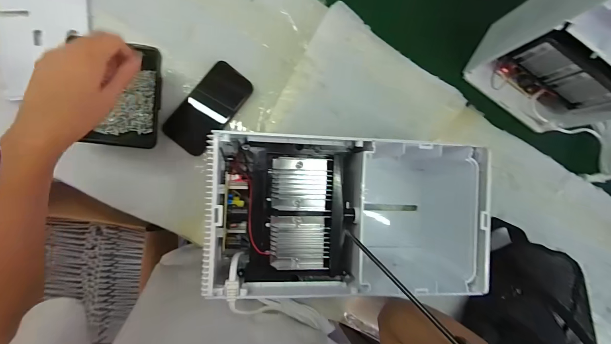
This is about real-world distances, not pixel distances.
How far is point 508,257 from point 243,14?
0.627 meters

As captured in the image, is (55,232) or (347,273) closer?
(347,273)

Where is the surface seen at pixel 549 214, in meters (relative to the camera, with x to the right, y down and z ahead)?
(0.507, 0.088, 0.621)

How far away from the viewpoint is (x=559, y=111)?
1.986 feet

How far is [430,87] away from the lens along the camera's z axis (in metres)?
0.525

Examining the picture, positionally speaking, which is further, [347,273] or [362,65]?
[362,65]

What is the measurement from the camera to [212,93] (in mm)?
484

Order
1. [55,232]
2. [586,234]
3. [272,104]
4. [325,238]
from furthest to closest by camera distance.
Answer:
[55,232]
[586,234]
[272,104]
[325,238]

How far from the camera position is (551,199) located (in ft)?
1.981

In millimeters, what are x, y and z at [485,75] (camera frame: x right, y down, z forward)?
(339, -181, 563)

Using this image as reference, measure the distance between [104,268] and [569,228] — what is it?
1.268 meters

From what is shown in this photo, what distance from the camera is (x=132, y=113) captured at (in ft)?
1.531

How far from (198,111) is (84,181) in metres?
0.195

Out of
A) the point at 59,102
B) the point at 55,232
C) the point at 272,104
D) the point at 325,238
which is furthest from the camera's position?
the point at 55,232

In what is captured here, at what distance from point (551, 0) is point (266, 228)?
20.83 inches

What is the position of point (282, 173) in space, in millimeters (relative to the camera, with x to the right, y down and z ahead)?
(-30, 2, 394)

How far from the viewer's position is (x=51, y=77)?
0.989 ft

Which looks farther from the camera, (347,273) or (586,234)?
(586,234)

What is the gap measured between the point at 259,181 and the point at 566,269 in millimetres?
547

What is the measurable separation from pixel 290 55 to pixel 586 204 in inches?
27.81

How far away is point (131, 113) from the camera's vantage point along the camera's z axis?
0.466 m

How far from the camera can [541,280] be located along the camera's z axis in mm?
524

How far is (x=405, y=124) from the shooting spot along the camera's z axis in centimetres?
53.3
